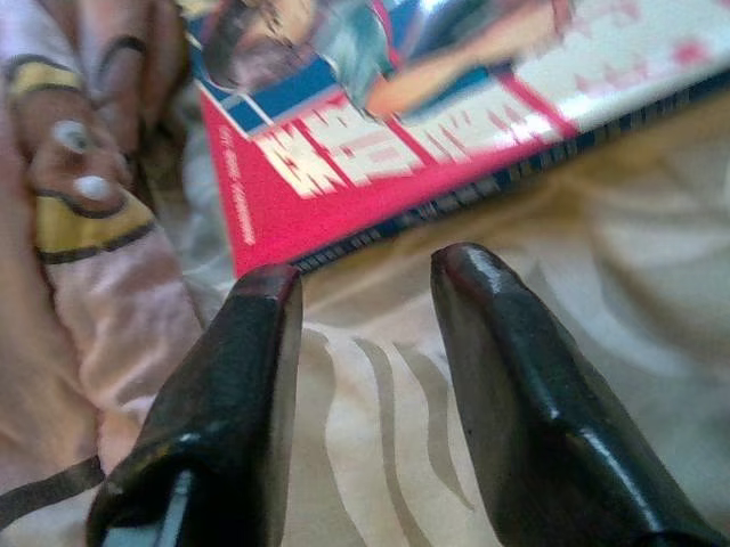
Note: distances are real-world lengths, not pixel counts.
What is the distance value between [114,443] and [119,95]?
7.23 inches

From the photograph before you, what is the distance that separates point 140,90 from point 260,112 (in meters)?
0.096

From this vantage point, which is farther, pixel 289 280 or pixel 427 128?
pixel 427 128

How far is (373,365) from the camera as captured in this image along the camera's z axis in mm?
137

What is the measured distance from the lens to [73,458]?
0.144 meters

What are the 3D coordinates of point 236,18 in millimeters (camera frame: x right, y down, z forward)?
(-63, -126, 225)

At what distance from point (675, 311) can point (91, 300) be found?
6.45 inches

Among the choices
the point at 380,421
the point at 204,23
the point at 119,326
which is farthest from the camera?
the point at 204,23

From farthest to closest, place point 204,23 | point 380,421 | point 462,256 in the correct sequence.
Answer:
point 204,23 → point 380,421 → point 462,256

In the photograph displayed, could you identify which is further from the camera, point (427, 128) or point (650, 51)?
point (427, 128)

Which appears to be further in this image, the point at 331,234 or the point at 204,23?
the point at 204,23

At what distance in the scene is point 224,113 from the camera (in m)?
0.214

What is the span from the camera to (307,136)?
0.614 feet

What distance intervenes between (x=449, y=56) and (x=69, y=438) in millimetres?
181

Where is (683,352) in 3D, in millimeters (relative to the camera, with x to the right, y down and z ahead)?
(69, 17, 97)

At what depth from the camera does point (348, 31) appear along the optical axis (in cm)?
19.0

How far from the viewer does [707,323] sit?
0.094m

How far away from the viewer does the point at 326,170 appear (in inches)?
7.01

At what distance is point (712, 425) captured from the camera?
0.088 m

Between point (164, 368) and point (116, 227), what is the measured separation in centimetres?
5.8

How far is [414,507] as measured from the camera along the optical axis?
10.8 cm

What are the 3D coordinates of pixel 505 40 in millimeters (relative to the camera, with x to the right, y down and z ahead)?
(48, -78, 152)

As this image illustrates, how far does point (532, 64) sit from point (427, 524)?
0.137 m
